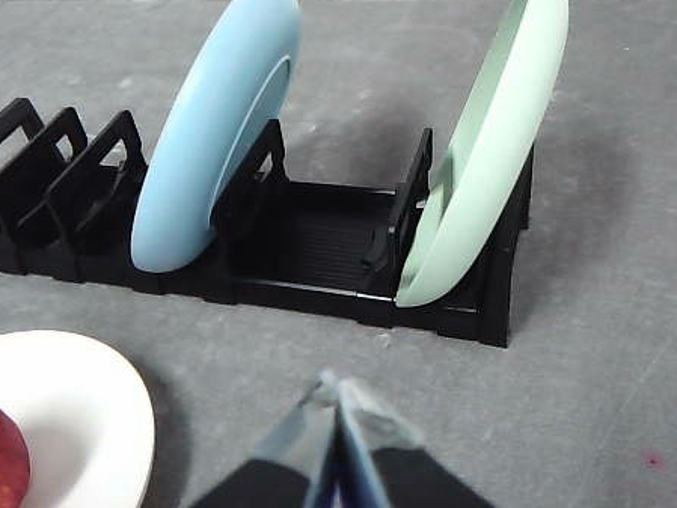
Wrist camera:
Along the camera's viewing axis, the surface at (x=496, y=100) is 0.29 m out.
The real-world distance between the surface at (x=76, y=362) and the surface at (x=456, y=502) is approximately 0.37 m.
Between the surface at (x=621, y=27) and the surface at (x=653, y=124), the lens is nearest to the surface at (x=653, y=124).
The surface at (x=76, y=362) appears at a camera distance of 0.41 m.
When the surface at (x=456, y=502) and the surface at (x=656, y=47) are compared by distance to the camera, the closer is the surface at (x=456, y=502).
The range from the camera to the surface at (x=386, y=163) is 0.55 m.
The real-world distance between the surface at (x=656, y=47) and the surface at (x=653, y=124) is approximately 0.12 m.
